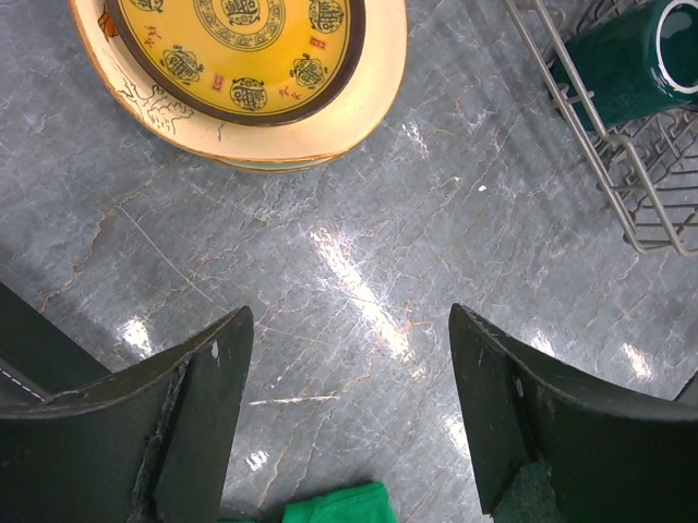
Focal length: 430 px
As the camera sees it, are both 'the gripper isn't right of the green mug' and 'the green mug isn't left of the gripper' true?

yes

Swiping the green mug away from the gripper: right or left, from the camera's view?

right

